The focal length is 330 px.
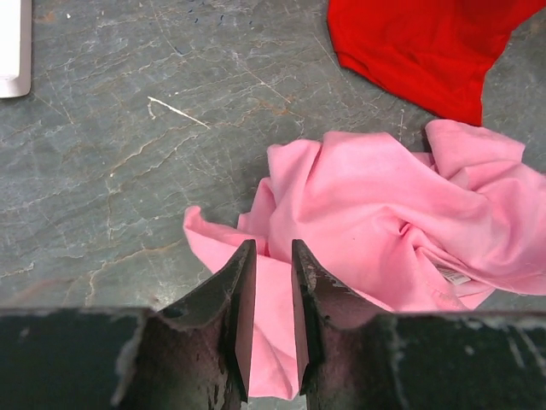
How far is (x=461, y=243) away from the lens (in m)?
0.284

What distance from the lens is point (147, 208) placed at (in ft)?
1.005

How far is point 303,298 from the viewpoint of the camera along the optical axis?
8.8cm

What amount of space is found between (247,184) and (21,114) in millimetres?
223

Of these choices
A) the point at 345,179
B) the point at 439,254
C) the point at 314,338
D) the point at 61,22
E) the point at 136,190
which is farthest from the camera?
the point at 61,22

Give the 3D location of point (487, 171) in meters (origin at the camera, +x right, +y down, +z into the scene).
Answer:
(0.198, -0.031, 0.313)

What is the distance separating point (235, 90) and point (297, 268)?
0.911 ft

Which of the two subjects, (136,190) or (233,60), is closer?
(136,190)

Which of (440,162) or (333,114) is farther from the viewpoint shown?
(333,114)

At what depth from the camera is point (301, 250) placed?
0.420ft

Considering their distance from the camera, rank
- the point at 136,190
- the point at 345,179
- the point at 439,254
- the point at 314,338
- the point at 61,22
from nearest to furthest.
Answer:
the point at 314,338, the point at 345,179, the point at 439,254, the point at 136,190, the point at 61,22

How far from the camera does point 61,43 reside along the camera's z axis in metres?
0.332

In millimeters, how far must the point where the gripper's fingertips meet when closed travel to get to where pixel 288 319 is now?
121

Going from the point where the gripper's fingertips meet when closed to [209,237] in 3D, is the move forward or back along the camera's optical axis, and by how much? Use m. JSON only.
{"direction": "forward", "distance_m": 0.089}

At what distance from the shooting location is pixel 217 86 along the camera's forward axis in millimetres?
344

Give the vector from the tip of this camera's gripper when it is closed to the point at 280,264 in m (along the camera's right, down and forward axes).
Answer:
(0.004, 0.024, 0.089)

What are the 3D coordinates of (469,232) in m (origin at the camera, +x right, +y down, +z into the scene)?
(0.164, 0.024, 0.282)

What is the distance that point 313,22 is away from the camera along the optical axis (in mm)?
379

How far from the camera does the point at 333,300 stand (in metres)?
0.083

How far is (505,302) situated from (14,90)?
509mm

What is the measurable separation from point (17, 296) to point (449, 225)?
36.3 centimetres

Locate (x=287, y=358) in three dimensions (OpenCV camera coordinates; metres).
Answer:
(0.007, 0.126, 0.271)

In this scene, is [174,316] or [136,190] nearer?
[174,316]

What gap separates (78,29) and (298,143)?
26.7 cm

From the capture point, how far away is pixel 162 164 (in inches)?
12.50

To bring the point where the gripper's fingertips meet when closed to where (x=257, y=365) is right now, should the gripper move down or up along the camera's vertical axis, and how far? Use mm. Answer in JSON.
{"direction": "down", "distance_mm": 117}

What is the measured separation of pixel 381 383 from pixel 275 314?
0.725ft
